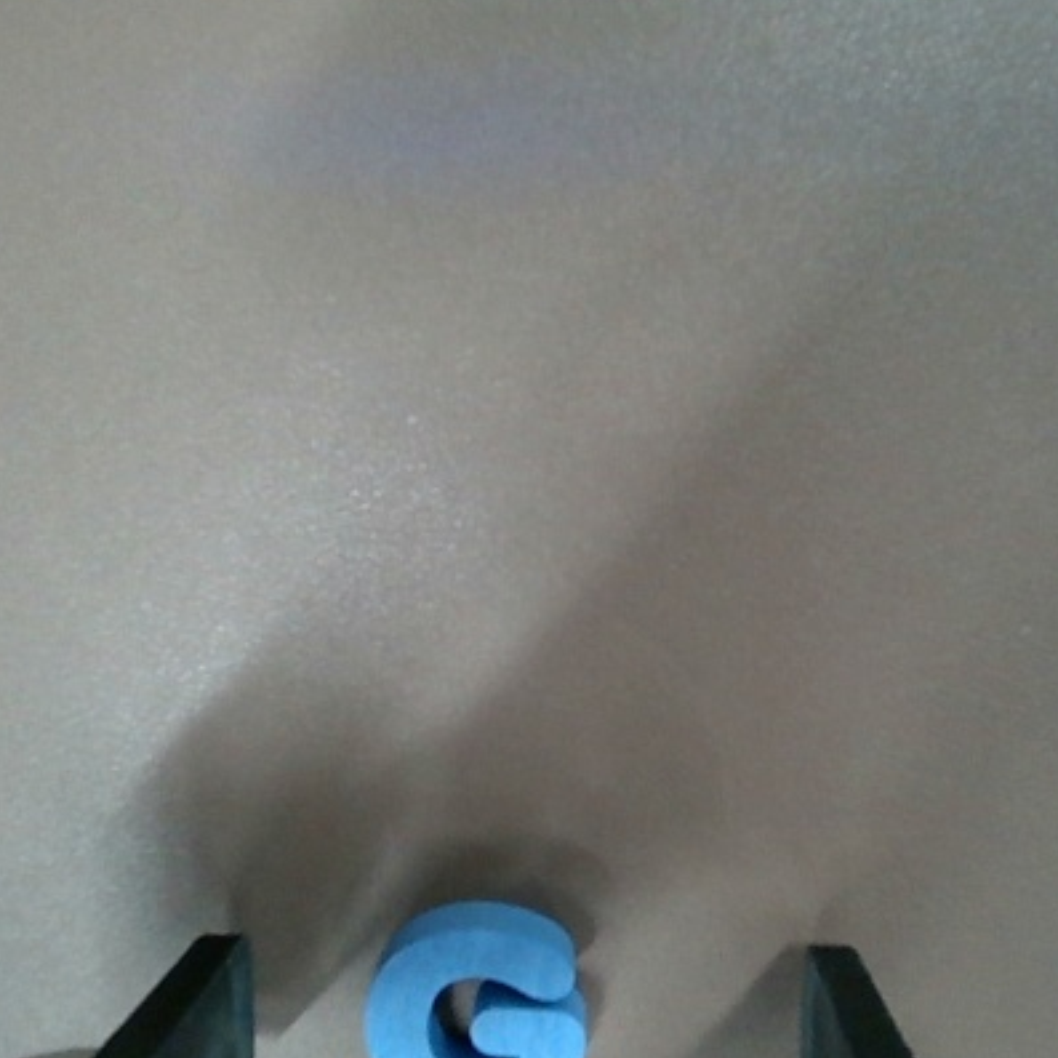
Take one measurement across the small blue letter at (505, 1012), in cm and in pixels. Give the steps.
True span ≈ 3.1 cm
Opposite edges: (366, 1012), (584, 1012)
Span in pixels = 584 - 366 = 218 px
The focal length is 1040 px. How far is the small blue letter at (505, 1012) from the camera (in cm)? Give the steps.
Distance from the camera = focal length · true span / span in pixels = 1040 · 3.1 / 218 = 14.8 cm
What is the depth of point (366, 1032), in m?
0.146
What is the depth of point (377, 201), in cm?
12.9
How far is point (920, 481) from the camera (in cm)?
13.6
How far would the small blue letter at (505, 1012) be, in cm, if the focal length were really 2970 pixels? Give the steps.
Distance from the camera = focal length · true span / span in pixels = 2970 · 3.1 / 218 = 42.2 cm
